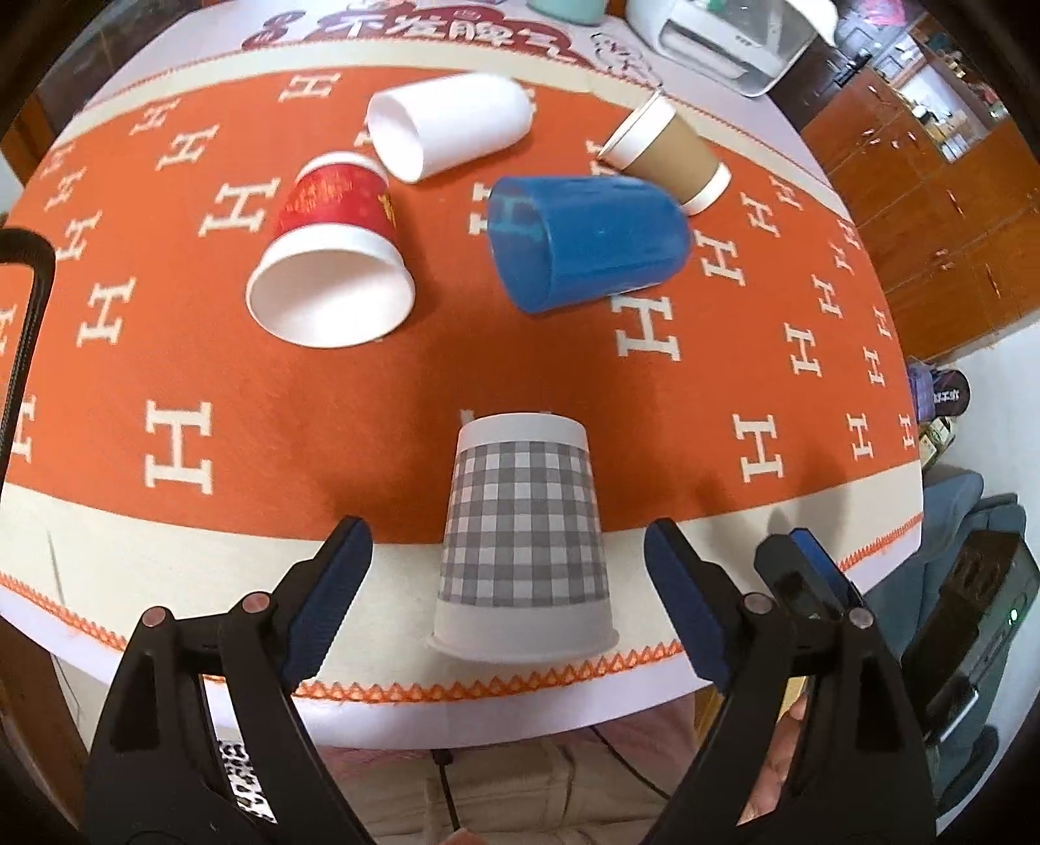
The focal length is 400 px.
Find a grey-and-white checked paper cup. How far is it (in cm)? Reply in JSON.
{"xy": [525, 594], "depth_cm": 11.7}
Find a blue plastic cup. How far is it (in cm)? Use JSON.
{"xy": [569, 242], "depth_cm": 16.5}
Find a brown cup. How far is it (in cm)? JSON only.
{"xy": [655, 145], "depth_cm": 22.0}
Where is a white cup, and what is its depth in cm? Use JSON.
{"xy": [428, 127], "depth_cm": 17.6}
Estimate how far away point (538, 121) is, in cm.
26.6
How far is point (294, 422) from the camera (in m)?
0.17
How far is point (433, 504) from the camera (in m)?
0.18
